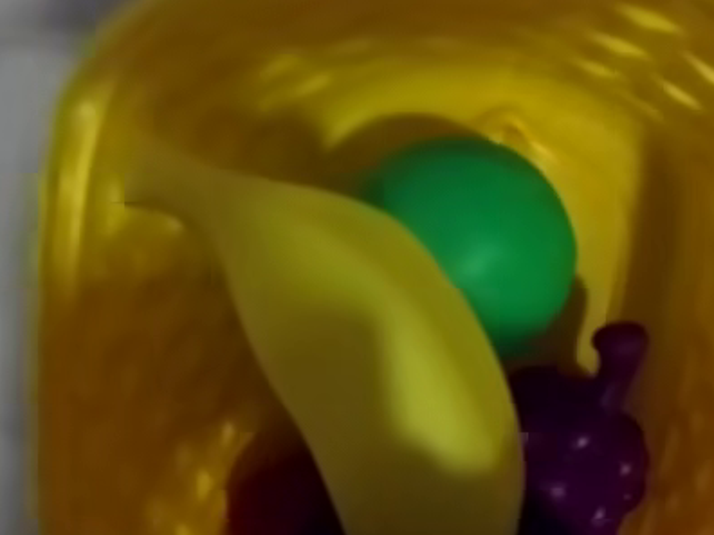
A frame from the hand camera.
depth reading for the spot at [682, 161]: 7.2 inches.
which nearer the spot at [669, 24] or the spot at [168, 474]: The spot at [669, 24].
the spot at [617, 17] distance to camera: 6.0 inches.
